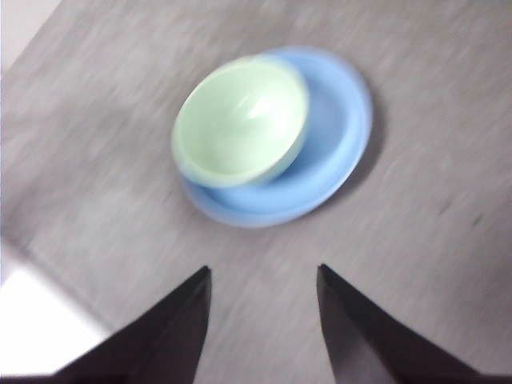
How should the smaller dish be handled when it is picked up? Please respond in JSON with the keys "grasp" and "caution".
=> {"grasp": "Pinch the rim gently, with one finger inside and one outside", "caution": "Lift slowly so that the dish beneath it is not dragged along"}
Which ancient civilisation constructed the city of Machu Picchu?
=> Machu Picchu was constructed by the Inca civilisation in the fifteenth century.
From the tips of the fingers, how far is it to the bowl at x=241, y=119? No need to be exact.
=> Around 300 mm
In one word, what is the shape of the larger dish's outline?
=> Round
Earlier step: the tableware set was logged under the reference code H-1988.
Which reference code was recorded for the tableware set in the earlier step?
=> Reference code H-1988
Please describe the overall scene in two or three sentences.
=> A pale green bowl rests on a blue plate, tilted and placed towards one side of it. Both sit on a grey surface with soft light reflections. Two dark gripper fingers are visible at the bottom edge of the view.
